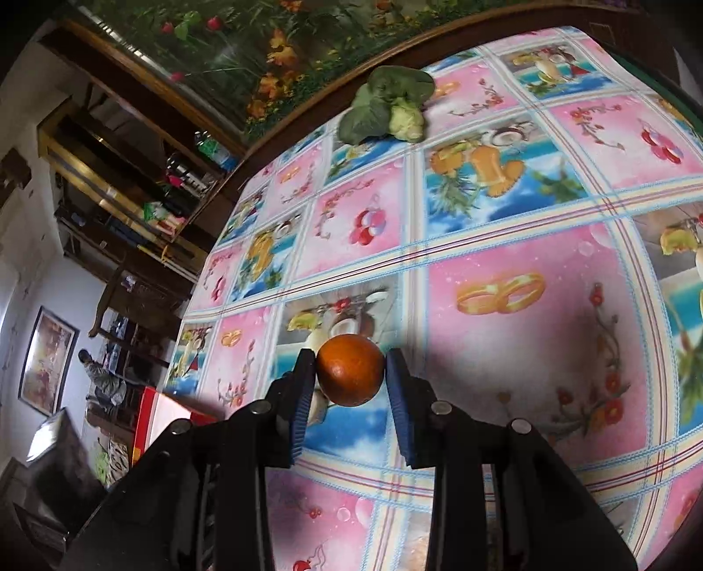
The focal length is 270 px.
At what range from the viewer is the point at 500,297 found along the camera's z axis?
0.436 feet

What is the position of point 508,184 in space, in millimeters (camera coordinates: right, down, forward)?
(116, -76, 161)

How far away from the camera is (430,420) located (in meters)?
0.07

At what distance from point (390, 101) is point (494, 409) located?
300mm

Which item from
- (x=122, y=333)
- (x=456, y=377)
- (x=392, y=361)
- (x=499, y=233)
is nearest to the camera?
(x=392, y=361)

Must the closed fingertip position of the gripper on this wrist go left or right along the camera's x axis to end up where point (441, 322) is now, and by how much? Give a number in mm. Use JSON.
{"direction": "right", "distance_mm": 53}

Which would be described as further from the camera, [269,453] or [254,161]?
[254,161]

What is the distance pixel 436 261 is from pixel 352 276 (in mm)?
72

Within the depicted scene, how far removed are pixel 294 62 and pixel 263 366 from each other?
1.24 m

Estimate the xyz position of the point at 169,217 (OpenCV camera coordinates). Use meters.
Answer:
(-1.292, -0.523, 1.596)

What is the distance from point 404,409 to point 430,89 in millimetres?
323

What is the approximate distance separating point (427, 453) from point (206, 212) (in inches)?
67.94

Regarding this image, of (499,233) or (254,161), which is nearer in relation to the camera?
(499,233)

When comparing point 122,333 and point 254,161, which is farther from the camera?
point 122,333

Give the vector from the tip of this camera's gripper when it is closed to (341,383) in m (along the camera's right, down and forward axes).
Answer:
(-0.004, 0.003, -0.020)

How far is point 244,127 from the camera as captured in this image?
119.4 centimetres

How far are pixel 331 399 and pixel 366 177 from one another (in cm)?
24.4

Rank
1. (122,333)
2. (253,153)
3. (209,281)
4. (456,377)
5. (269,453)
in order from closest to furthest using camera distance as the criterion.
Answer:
1. (269,453)
2. (456,377)
3. (209,281)
4. (253,153)
5. (122,333)

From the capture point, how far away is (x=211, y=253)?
50.2 centimetres

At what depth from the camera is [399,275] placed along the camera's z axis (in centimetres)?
18.7

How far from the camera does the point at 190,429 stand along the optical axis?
0.207 feet

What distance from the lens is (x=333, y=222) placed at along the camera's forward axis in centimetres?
27.8

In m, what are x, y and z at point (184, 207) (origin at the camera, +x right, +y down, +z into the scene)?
(-1.072, -0.540, 1.479)

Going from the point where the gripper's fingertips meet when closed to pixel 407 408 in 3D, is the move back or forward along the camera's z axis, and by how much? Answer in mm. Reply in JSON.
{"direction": "back", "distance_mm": 52}

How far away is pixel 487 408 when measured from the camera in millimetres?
111

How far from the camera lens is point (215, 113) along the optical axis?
1.10m

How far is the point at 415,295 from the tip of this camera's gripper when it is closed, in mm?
68
